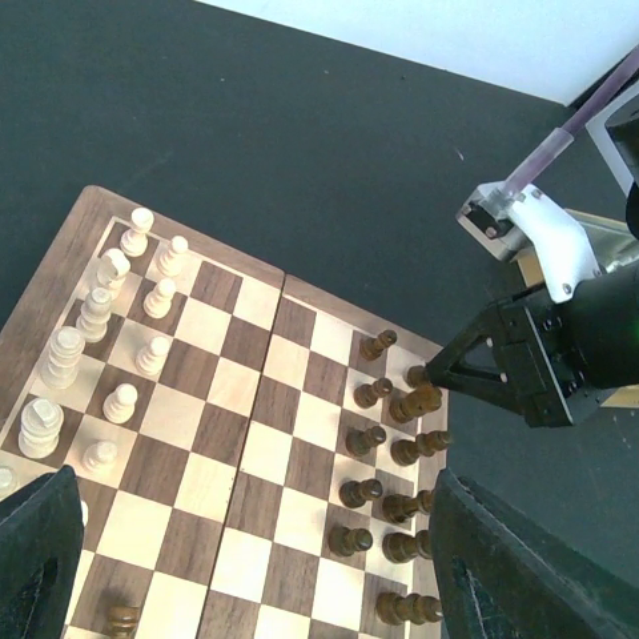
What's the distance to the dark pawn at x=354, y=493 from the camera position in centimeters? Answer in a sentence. The dark pawn at x=354, y=493 lies at roughly 30.0 centimeters from the camera.
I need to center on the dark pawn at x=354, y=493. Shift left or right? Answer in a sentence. To center on the dark pawn at x=354, y=493, the arm must translate right.
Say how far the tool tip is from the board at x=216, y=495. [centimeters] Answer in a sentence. The gap between the jaw tips and the board at x=216, y=495 is about 19.3 centimeters.
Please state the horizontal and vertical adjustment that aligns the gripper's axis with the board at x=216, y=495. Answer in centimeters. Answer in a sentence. The in-plane displacement from the gripper axis to the board at x=216, y=495 amounts to 2.3 centimeters to the left and 13.2 centimeters down.
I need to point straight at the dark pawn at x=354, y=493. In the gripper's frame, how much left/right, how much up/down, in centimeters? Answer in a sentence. The alignment correction needed for the dark pawn at x=354, y=493 in the gripper's frame is 5.5 centimeters to the right and 14.7 centimeters down.
